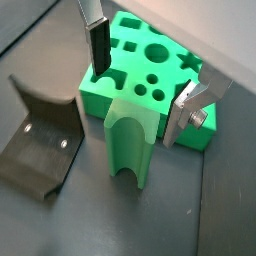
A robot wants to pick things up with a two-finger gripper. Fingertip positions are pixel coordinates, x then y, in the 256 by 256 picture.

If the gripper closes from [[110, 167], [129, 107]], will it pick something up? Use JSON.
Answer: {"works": true}

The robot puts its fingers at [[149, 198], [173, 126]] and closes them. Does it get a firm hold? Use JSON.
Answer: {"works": false, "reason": "slips"}

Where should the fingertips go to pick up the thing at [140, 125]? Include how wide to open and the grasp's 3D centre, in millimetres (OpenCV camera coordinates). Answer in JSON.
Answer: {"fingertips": [[97, 136], [164, 138]], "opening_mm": 88, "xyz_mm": [8, 9, 203]}

